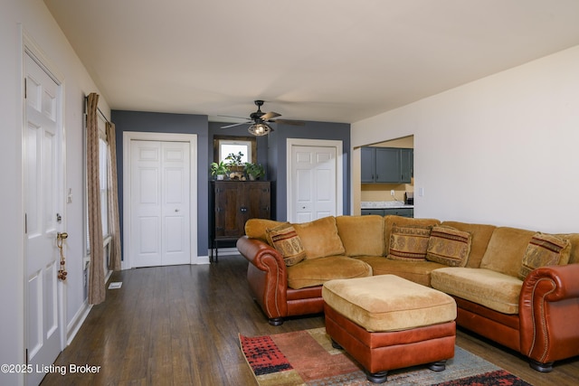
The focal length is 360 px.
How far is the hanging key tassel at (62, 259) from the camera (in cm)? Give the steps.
Edge pixels: (62, 232), (62, 281)
Physical size ≈ 36.4 cm
Size in pixels = 281 - 232 = 49 px
Depth = focal length * physical size / size in pixels = 360 * 36.4 / 49 = 267.4 cm
